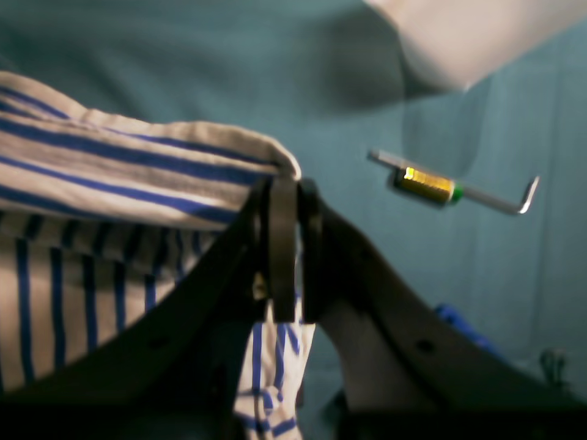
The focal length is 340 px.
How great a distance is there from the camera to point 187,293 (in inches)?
2.77

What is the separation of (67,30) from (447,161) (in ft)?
0.88

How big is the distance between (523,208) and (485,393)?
0.28m

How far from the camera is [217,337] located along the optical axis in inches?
2.81

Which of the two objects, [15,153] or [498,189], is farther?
[498,189]

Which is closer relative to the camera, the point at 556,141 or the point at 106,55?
the point at 106,55

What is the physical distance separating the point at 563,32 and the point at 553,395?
0.34 metres

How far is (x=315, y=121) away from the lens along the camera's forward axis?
0.763 feet

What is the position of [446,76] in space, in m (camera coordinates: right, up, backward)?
(0.108, 0.101, -0.236)

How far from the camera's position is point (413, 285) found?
0.26m

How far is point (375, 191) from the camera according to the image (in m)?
0.24

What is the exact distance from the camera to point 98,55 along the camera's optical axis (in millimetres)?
201

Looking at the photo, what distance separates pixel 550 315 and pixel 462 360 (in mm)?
307

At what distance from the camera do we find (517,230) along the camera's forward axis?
10.78 inches

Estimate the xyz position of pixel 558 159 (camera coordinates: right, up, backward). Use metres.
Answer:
(0.222, 0.051, -0.279)

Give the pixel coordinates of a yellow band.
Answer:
[452, 186]

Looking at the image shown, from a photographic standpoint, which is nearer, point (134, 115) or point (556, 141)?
point (134, 115)

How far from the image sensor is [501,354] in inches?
10.85
